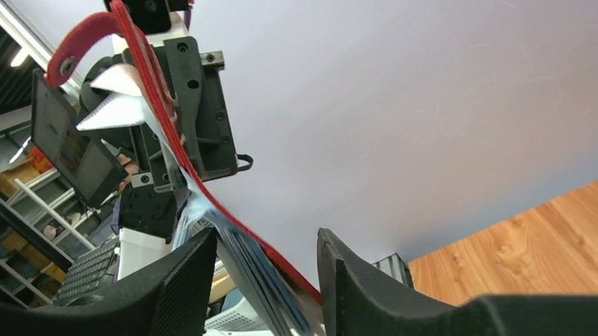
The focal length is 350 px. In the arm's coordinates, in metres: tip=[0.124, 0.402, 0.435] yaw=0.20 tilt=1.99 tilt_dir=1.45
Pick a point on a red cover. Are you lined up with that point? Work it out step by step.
Red cover: at (106, 23)
Where the gripper would land if it went straight down: below the picture
Gap right in the picture ≈ -0.006 m
Gap up in the picture ≈ 0.028 m
Picture right, in the arm's axes = (cos(yaw), sin(yaw)) = (cos(0.20), sin(0.20)) = (0.980, 0.199)
Picture up, in the arm's axes = (-sin(yaw), cos(yaw)) = (-0.199, 0.980)
Move = gap right × picture right + gap up × picture up = -0.006 × (0.980, 0.199) + 0.028 × (-0.199, 0.980) = (-0.011, 0.026) m
Target = tip + move = (0.124, 0.402) + (-0.011, 0.026) = (0.113, 0.428) m
Length of the move = √((-0.011)² + 0.026²) = 0.028 m
Lined up (within 0.02 m)? 0.028 ≥ 0.02, so no
